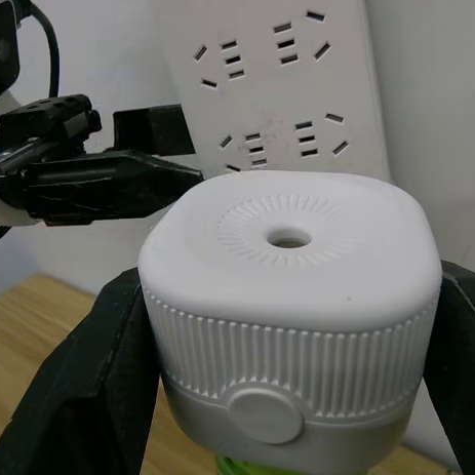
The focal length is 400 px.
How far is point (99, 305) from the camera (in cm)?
7.4
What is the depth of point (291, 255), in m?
0.074
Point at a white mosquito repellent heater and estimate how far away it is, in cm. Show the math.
Pixel: (289, 282)
Opposite edges: (145, 292), (428, 340)
Apparent span = √((428 − 145)² + (340 − 292)²) = 287 px
Physical span ≈ 5.0 cm
Distance = focal length × physical span / apparent span = 400 × 5.0 / 287 = 7.0 cm
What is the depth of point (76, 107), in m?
0.193
